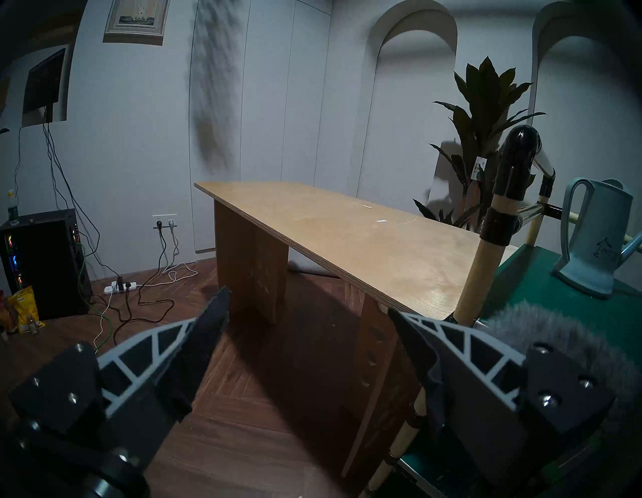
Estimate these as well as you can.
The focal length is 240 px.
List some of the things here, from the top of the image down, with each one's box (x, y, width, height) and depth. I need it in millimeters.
- green potted plant: [413, 57, 132, 171]; 1032 mm
- white wall socket: [152, 214, 26, 15]; 1779 mm

